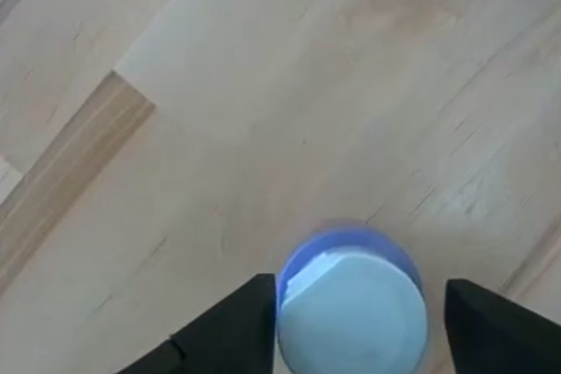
Relative to my fingertips, how far to the side is the purple bottle, in millimetres?

It's 4 millimeters left.

